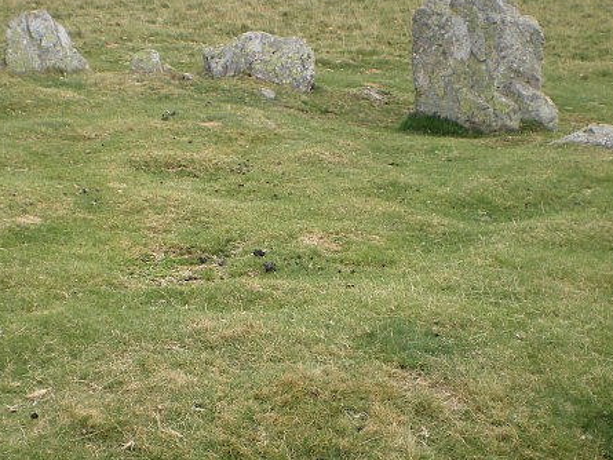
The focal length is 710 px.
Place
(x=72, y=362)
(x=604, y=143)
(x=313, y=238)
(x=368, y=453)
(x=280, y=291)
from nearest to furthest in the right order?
(x=368, y=453) → (x=72, y=362) → (x=280, y=291) → (x=313, y=238) → (x=604, y=143)

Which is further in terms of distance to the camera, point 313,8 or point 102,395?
point 313,8

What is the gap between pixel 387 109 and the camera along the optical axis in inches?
817

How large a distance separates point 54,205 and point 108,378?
5.70 metres

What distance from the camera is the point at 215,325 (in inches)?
320

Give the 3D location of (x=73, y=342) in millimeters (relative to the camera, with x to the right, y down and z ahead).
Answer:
(-2642, 1274, 7790)

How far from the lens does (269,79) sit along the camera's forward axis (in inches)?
837

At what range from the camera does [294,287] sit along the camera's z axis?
30.8 feet

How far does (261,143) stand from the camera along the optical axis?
1632 centimetres

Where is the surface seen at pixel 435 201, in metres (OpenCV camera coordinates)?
(2.36, -0.51, 13.36)

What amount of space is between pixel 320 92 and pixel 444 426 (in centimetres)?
1599

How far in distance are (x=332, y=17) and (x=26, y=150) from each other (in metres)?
22.1

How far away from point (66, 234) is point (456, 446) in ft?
23.3

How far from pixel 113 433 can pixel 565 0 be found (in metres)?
37.4

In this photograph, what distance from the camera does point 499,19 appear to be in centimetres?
1816

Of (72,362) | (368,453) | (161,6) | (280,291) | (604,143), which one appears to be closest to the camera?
(368,453)

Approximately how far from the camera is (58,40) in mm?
21030

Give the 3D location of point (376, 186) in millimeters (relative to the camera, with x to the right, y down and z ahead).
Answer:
(1341, -841, 14013)

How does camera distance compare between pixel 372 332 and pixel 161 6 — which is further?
pixel 161 6

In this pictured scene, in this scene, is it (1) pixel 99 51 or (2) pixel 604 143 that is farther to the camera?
(1) pixel 99 51

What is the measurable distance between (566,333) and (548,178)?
6576 mm

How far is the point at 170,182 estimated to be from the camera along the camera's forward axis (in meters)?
13.5

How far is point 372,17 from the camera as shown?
3420cm
